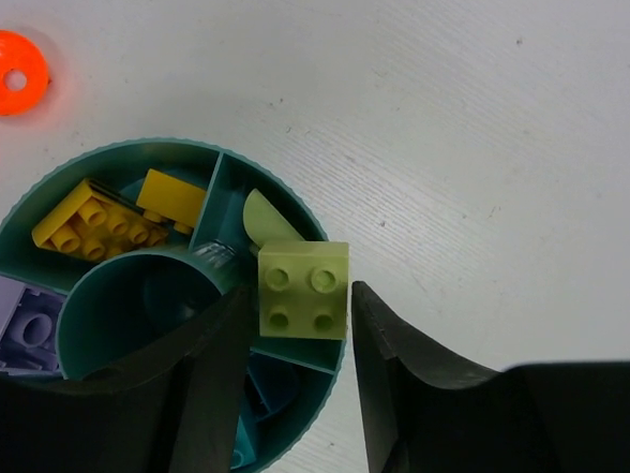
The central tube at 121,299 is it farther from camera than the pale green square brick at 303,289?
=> Yep.
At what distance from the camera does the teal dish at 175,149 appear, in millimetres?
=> Somewhere near 177 millimetres.
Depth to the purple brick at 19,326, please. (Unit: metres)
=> Maybe 0.153 metres.
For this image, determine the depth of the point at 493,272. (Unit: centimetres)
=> About 28.1 centimetres from the camera.
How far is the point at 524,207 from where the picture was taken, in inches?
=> Somewhere near 11.1 inches.
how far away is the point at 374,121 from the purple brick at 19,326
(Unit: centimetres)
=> Estimated: 21.6 centimetres.
